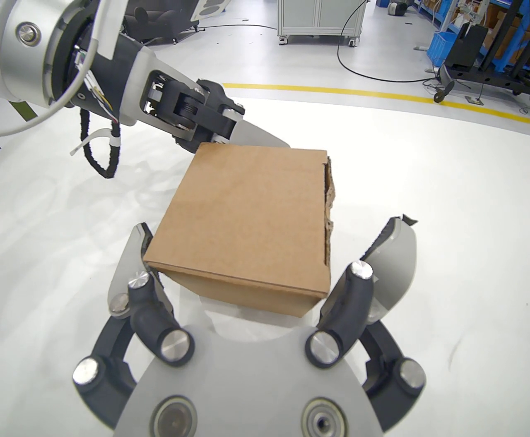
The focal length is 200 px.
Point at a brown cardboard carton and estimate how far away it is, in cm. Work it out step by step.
Location: (243, 232)
Endpoints: (161, 222), (330, 235)
Size in pixels = √((330 - 161)² + (235 - 222)²) = 169 px
Physical size ≈ 7.9 cm
Distance = focal length · physical size / size in pixels = 200 · 7.9 / 169 = 9.3 cm
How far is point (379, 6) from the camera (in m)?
3.57
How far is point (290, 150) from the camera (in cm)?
11.4
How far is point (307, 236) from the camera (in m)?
0.09
